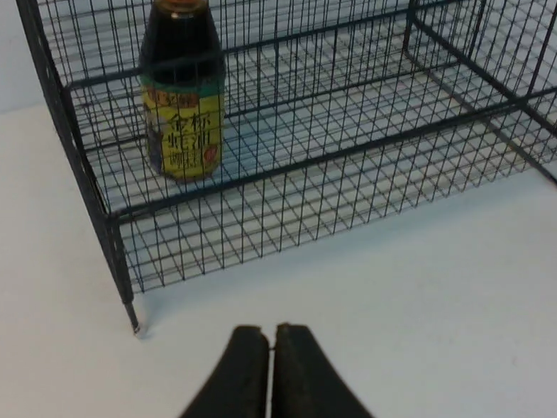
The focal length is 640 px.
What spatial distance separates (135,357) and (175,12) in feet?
0.700

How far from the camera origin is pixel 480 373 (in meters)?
0.409

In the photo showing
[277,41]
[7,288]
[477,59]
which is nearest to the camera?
[277,41]

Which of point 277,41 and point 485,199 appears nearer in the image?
point 277,41

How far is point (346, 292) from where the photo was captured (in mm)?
449

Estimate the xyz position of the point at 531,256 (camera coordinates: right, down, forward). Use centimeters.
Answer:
(18.5, 3.5, 47.9)

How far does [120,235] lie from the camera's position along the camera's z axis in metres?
0.345

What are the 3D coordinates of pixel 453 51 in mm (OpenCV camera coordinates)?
(163, -147, 604)

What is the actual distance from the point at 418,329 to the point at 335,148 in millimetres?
187

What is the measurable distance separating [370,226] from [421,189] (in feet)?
0.201

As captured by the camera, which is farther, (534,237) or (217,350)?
(534,237)

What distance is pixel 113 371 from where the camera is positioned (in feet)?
1.304

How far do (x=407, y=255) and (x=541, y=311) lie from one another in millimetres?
97

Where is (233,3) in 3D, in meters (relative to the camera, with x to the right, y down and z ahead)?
(-0.040, -0.185, 0.579)

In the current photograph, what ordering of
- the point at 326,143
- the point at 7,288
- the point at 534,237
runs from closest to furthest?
the point at 7,288
the point at 534,237
the point at 326,143

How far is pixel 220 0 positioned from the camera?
0.569 meters

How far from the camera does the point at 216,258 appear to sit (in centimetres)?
46.0

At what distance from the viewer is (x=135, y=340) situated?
1.358 feet

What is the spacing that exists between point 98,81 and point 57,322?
0.167 m

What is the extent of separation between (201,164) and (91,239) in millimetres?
104

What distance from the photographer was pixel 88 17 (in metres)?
0.524

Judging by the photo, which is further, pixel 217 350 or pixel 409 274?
pixel 409 274

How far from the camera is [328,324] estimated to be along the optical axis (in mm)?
430
